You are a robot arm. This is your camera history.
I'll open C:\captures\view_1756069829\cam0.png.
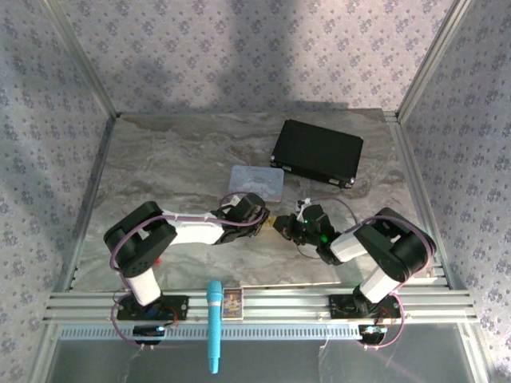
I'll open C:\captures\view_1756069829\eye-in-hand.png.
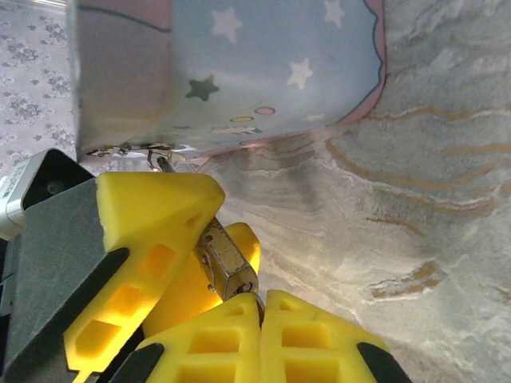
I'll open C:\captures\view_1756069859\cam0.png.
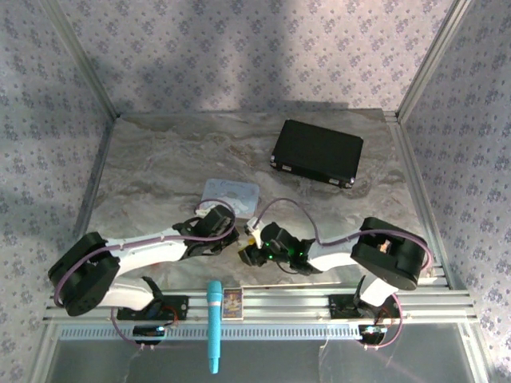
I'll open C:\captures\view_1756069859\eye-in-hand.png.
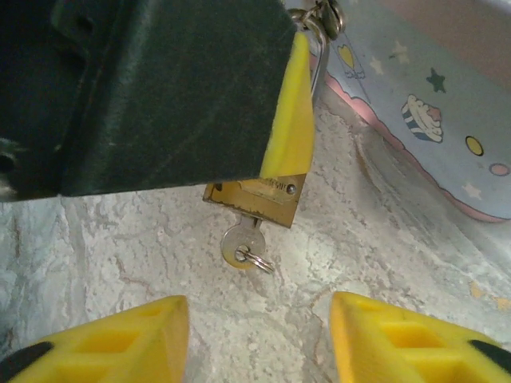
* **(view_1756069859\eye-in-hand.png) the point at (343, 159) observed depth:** 13.0 centimetres.
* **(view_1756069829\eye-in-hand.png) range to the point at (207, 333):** 7.1 centimetres.
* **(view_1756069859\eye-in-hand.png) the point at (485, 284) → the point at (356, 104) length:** 8.1 centimetres.
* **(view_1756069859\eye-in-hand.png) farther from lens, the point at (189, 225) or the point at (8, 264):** The point at (8, 264).
